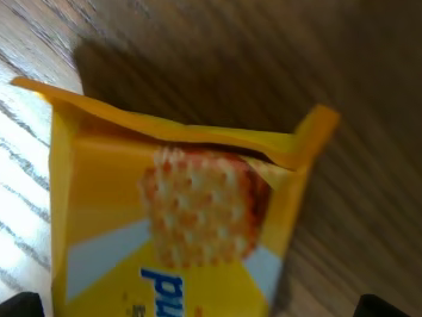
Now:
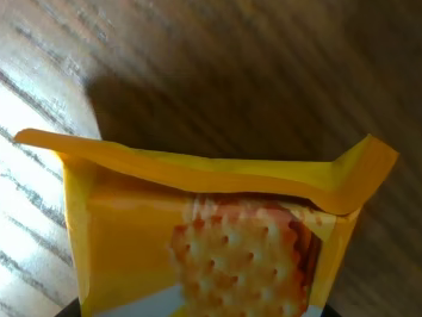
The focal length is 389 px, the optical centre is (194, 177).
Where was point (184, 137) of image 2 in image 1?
[161, 112]
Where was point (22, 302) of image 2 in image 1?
[14, 265]
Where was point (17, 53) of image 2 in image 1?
[12, 32]
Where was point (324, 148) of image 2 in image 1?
[286, 123]
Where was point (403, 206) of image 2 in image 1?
[359, 179]
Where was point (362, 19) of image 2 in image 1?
[317, 8]
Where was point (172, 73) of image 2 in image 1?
[150, 53]
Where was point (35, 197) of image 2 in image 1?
[27, 165]
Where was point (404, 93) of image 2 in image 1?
[356, 75]
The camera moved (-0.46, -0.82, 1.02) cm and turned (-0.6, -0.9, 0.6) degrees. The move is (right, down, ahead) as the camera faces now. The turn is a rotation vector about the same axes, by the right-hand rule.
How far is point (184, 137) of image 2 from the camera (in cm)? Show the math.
Match in image 1: (161, 112)
Lens distortion: small
Without the rotation = (161, 112) rotated by (0.6, 0.9, -0.6) degrees = (166, 108)
Shift in y = 108 - 137 = -29 px
Pixels from centre = 108 - 177 = -69 px
Depth = (focal length * move down - pixels from centre * move ahead) / shift = (389 * (-0.82) - (-69) * 1.02) / (-29) = (-318.98 - (-70.38)) / (-29) = -248.6 / (-29) = 8.6 cm
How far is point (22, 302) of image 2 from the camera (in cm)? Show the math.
Match in image 1: (14, 265)
Lens distortion: small
Without the rotation = (14, 265) rotated by (0.6, 0.9, -0.6) degrees = (23, 262)
Shift in y = 262 - 302 = -40 px
Pixels from centre = 262 - 177 = 85 px
Depth = (focal length * move down - pixels from centre * move ahead) / shift = (389 * (-0.82) - 85 * 1.02) / (-40) = (-318.98 - 86.7) / (-40) = -405.68 / (-40) = 10.1 cm
